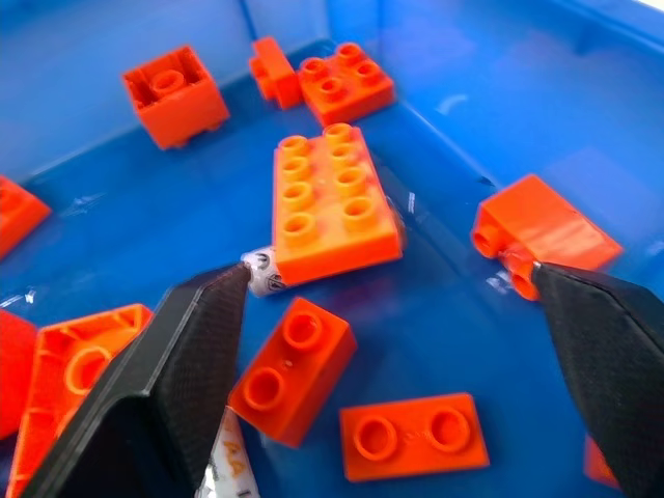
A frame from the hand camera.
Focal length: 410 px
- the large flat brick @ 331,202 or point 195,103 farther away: Point 195,103.
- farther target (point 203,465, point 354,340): Point 354,340.
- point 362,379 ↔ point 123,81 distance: 6in.
